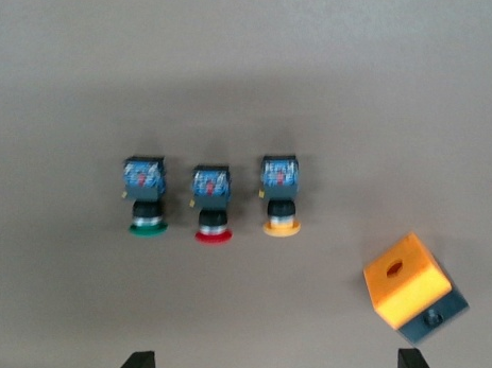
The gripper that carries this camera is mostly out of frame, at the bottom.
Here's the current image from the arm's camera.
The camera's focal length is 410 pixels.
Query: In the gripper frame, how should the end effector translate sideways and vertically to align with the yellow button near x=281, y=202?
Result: The gripper should go 0.4 in left and 1.4 in up.
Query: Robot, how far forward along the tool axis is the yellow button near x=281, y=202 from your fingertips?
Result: Estimated 10.3 in.
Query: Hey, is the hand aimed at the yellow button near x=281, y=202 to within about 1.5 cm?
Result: No.
